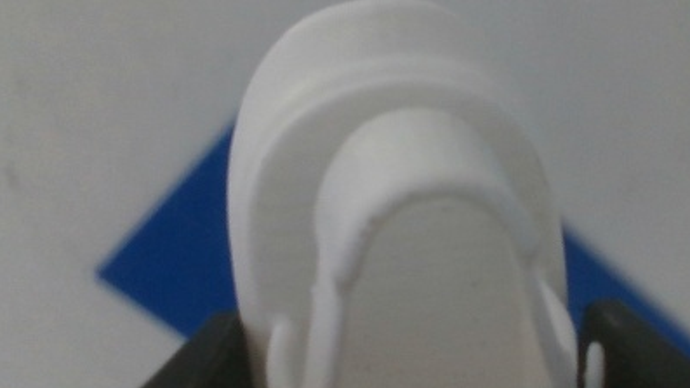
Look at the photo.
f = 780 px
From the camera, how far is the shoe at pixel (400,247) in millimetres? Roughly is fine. approx. 113 mm
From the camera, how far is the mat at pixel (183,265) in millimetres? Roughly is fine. approx. 231 mm
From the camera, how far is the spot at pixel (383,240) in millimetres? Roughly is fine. approx. 118 mm
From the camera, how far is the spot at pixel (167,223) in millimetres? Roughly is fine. approx. 228 mm
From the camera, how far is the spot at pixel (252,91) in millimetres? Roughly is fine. approx. 223 mm
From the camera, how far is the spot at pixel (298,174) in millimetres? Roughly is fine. approx. 177 mm
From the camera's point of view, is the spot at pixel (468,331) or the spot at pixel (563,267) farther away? the spot at pixel (563,267)
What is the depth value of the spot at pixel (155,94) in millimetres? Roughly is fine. approx. 221 mm
